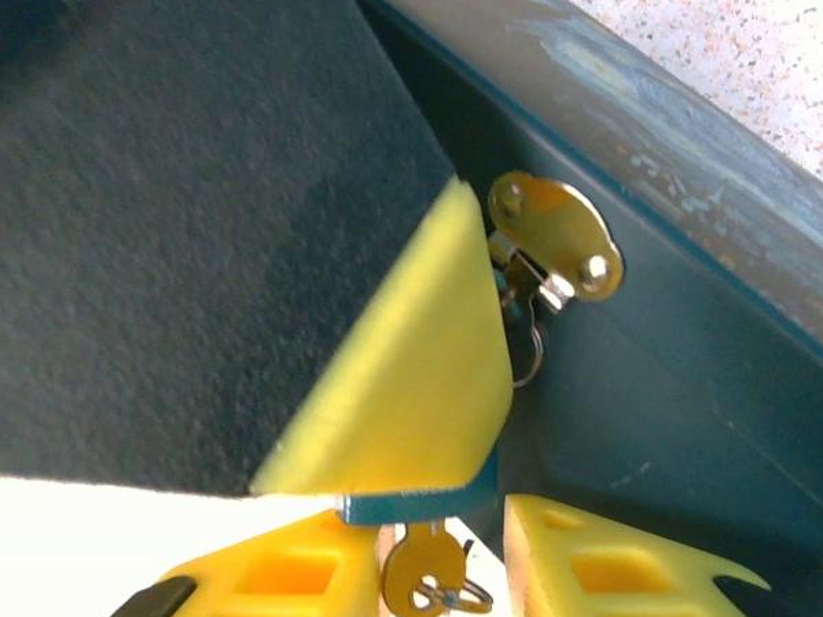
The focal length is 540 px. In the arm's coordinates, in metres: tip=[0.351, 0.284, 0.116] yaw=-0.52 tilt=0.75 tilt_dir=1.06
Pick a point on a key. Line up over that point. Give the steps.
Key: at (416, 573)
Where the gripper would land: (449, 520)
Offset right in the image ≈ -0.005 m
Offset up in the image ≈ -0.007 m
Image right, in the arm's axes = (cos(yaw), sin(yaw)) = (cos(-0.52), sin(-0.52)) = (0.868, -0.497)
Image up, in the arm's axes = (-sin(yaw), cos(yaw)) = (0.497, 0.868)
Move = offset right × image right + offset up × image up = -0.005 × (0.868, -0.497) + (-0.007) × (0.497, 0.868) = (-0.008, -0.004) m
Target = tip + move = (0.351, 0.284) + (-0.008, -0.004) = (0.343, 0.280) m
Distance to move = √((-0.008)² + (-0.004)²) = 0.009 m
Lined up already (within 0.02 m)? 0.009 < 0.02, so yes
